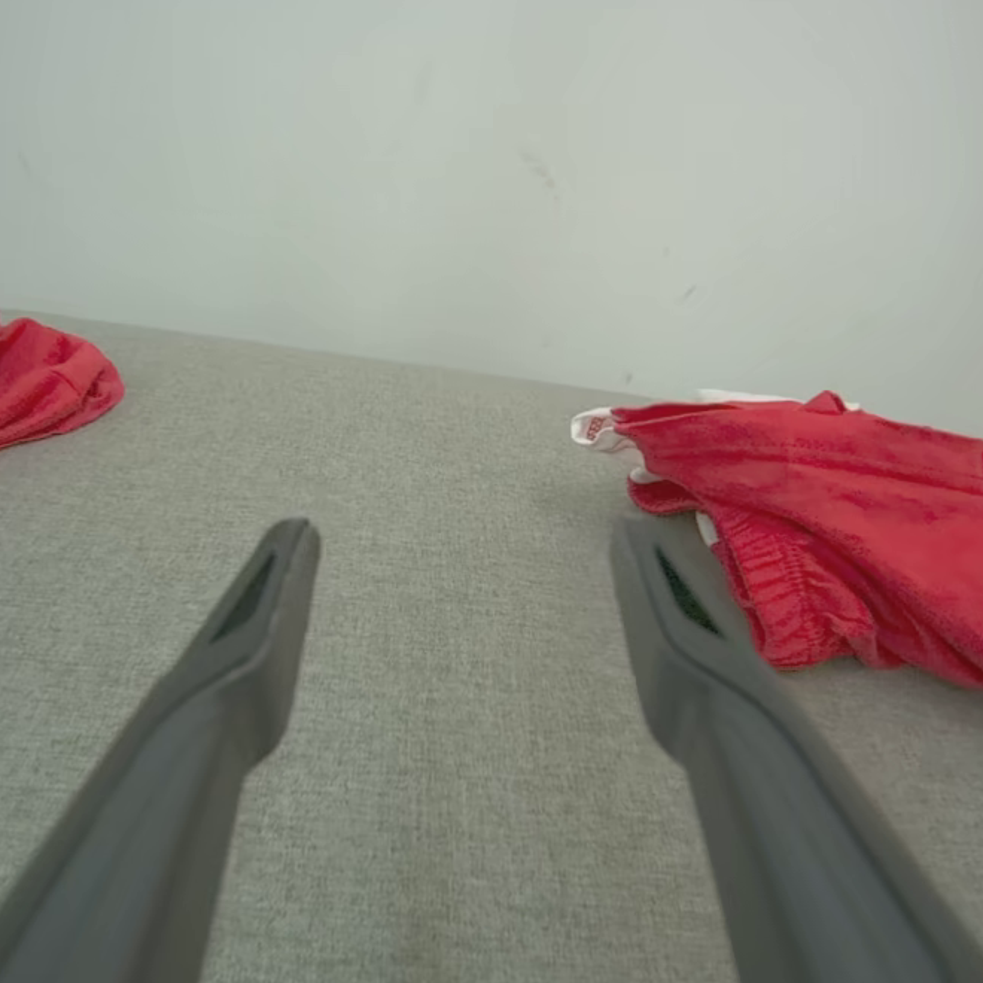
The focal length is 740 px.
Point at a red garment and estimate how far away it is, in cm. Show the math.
Pixel: (885, 571)
Edges: (847, 653), (889, 420)
Size in pixels = sqrt((889 - 847)**2 + (653 - 420)**2) = 237 px
Physical size ~ 7.6 cm
Distance from the camera = focal length * physical size / size in pixels = 740 * 7.6 / 237 = 23.7 cm
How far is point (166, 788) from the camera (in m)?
0.063
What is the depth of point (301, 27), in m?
0.559
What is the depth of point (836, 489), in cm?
23.6
